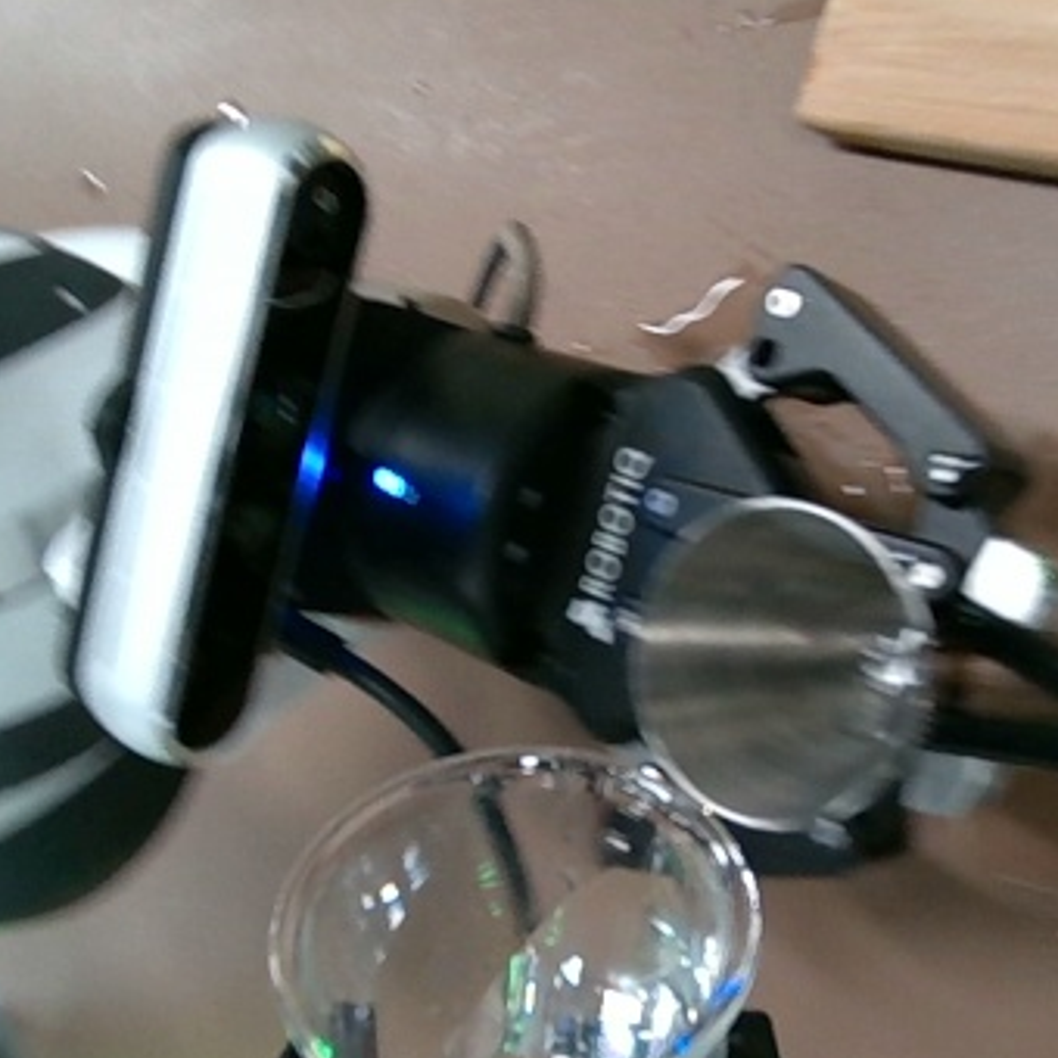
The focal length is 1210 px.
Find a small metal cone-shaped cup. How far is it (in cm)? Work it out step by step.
Location: (785, 633)
Opposite edges: (775, 829), (787, 503)
Span in pixels = sqrt((787 - 775)**2 + (829 - 503)**2) = 326 px
True span ~ 5.1 cm
Distance = focal length * true span / span in pixels = 1210 * 5.1 / 326 = 18.9 cm
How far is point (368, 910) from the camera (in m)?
0.152
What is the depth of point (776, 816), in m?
0.188
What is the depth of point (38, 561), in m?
0.261
